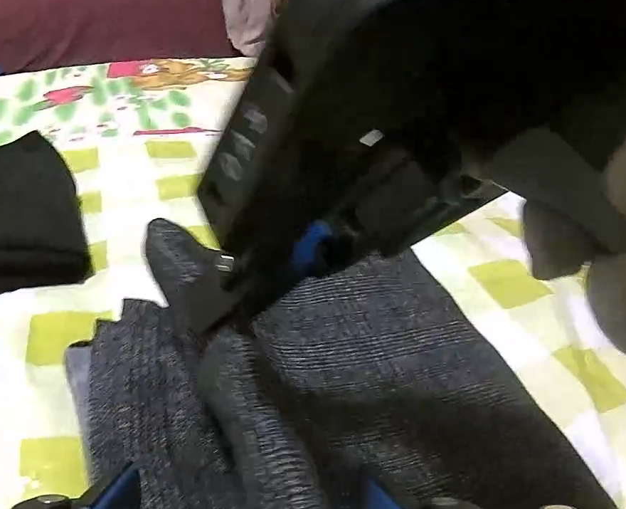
Which has the larger distance to the camera, the spot at pixel <192, 412> or the spot at pixel <294, 186>?
=> the spot at pixel <192, 412>
For the spot at pixel <605, 305> and the spot at pixel <9, 332>, which is farther from the camera?
=> the spot at pixel <9, 332>
Which is the more distant of the spot at pixel <164, 21> and the spot at pixel <40, 144>?
=> the spot at pixel <164, 21>
